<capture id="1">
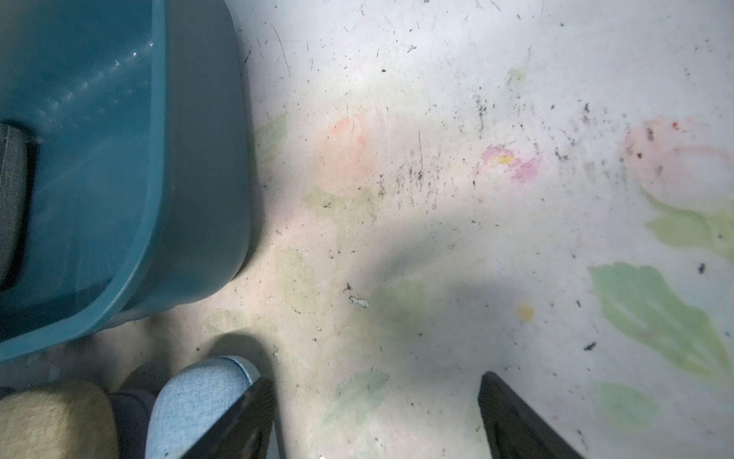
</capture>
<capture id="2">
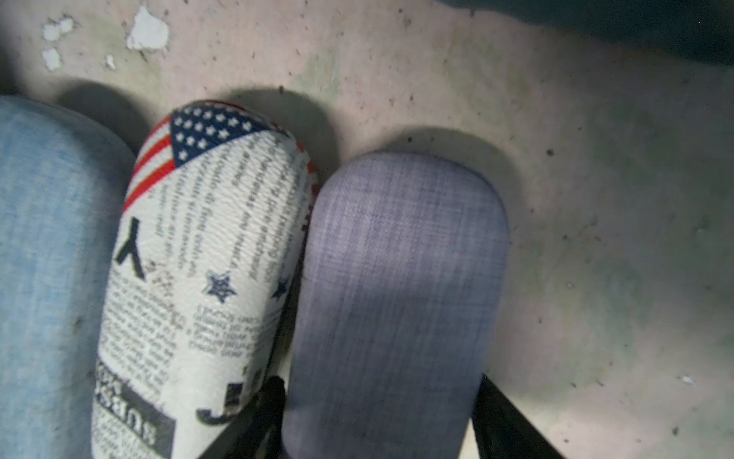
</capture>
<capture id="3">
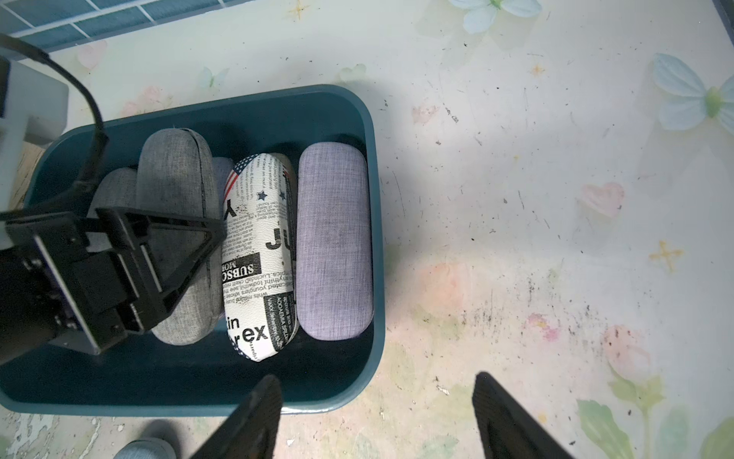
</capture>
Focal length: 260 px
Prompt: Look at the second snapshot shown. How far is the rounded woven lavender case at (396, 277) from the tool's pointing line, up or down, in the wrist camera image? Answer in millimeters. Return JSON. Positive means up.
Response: {"up_mm": 47}

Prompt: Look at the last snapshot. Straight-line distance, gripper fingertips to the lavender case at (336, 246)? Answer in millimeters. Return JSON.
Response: {"estimate_mm": 120}

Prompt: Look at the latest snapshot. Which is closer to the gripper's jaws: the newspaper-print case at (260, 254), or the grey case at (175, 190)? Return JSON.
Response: {"estimate": "newspaper-print case"}

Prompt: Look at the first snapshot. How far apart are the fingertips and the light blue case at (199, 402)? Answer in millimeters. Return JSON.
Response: {"estimate_mm": 95}

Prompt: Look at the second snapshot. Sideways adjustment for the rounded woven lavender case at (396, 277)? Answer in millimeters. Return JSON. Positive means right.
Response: {"right_mm": 7}

